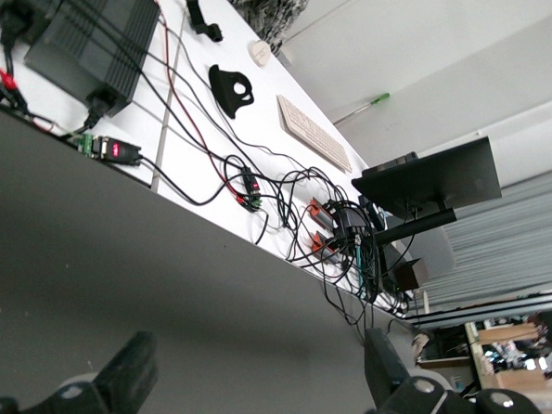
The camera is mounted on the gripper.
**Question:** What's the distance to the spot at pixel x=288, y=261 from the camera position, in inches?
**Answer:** That's 32 inches.

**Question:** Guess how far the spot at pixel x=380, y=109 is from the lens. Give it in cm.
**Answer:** The spot at pixel x=380, y=109 sits about 265 centimetres away.

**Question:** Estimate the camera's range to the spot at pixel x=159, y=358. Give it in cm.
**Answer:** It's about 47 centimetres away.

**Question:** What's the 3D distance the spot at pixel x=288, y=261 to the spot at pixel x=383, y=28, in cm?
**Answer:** 195 centimetres

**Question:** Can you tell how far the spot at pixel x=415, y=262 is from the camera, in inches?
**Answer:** Roughly 52 inches from the viewpoint.

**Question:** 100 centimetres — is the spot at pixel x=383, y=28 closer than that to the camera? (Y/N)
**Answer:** N.

